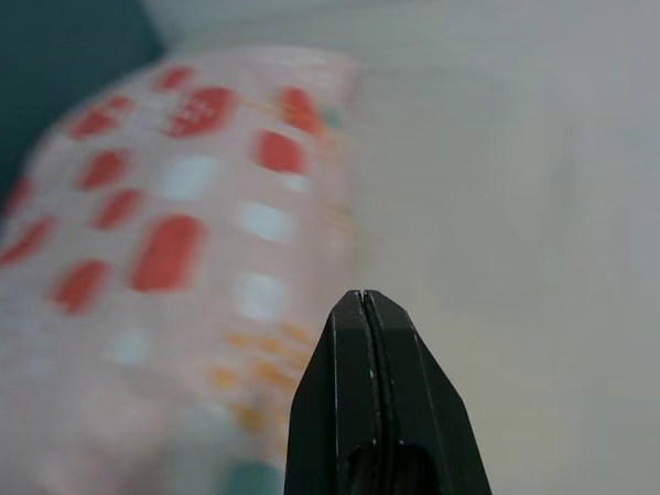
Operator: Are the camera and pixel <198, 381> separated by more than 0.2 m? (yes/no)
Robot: Yes
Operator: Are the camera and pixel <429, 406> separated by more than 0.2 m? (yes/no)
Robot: No
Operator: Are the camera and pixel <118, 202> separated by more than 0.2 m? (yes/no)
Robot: Yes
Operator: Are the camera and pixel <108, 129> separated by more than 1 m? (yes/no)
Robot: No
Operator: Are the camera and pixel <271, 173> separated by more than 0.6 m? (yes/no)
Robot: No
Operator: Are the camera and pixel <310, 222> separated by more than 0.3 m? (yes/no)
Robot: Yes
